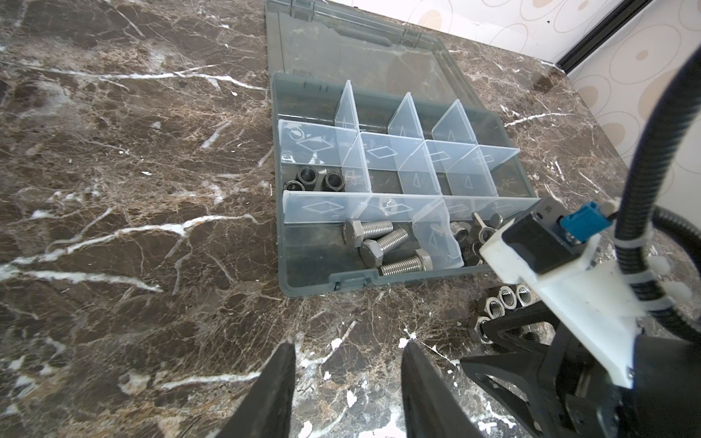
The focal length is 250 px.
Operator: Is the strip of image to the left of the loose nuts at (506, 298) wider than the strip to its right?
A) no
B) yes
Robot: B) yes
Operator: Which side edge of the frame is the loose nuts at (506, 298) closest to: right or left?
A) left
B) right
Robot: B) right
